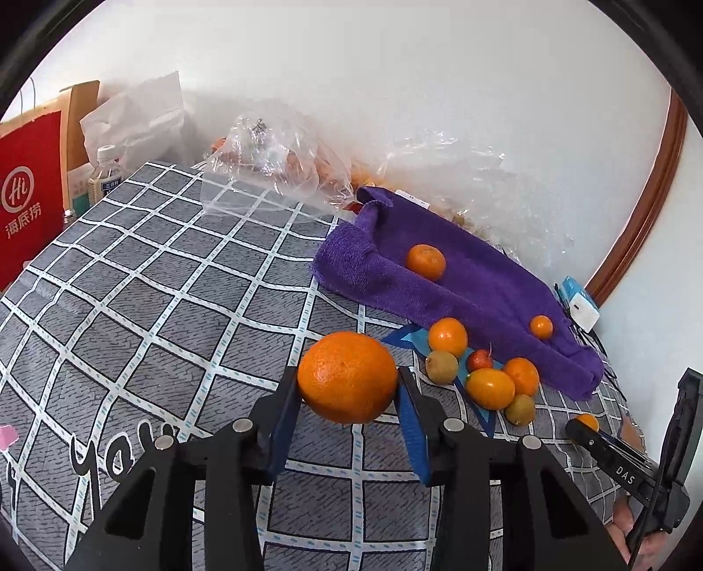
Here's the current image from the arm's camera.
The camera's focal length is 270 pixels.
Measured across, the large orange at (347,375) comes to 4.0 cm.
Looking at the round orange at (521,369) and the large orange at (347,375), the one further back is the round orange.
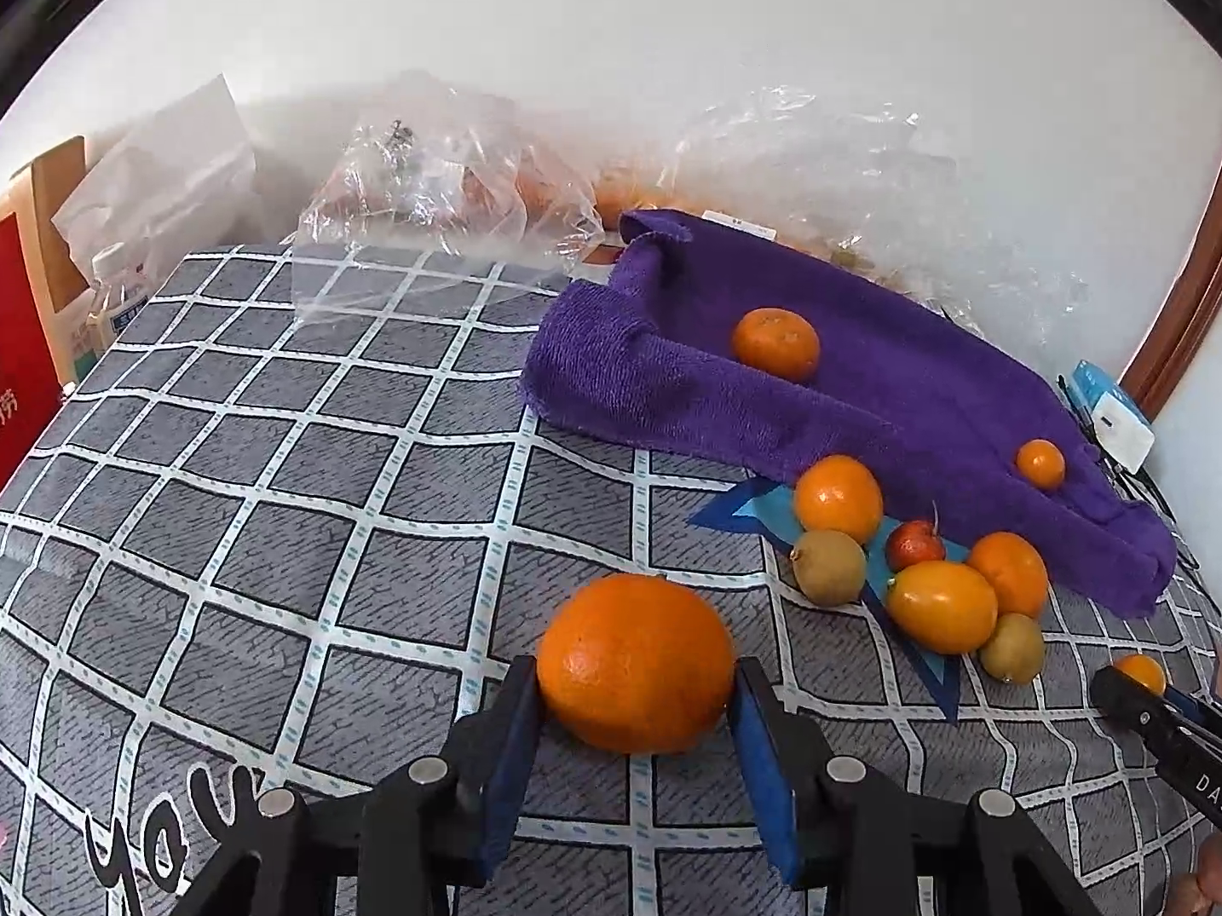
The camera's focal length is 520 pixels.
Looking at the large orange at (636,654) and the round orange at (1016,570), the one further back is the round orange.
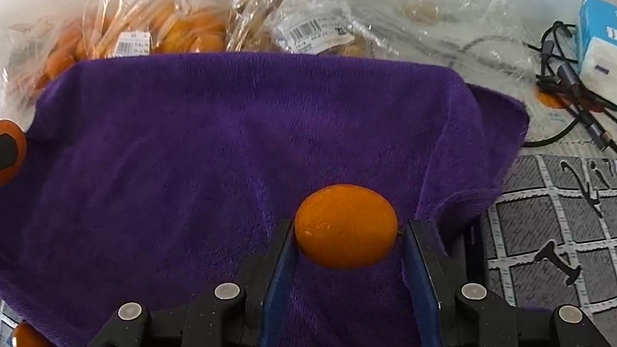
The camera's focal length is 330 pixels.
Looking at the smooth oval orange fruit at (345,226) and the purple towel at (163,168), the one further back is the purple towel.
